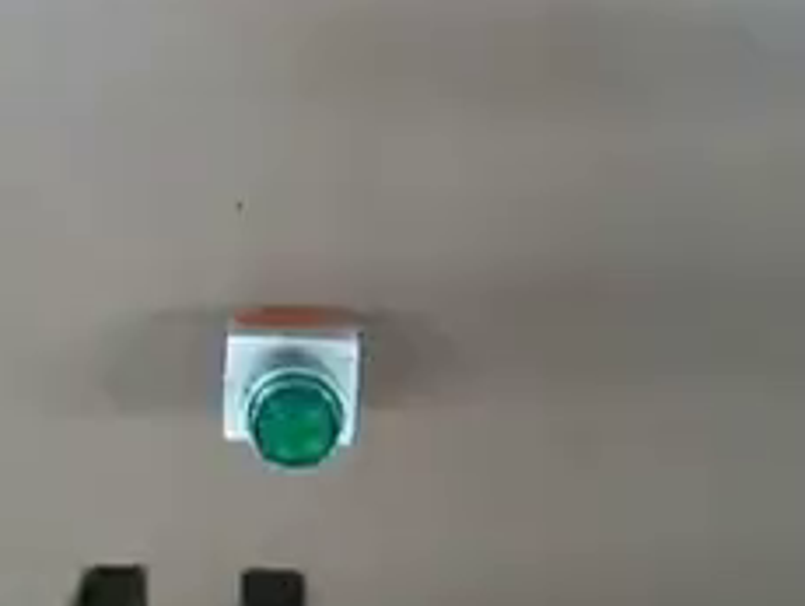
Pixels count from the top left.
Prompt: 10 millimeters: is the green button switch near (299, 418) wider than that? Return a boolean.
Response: true

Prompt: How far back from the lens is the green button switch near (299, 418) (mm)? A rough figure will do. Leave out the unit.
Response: 349

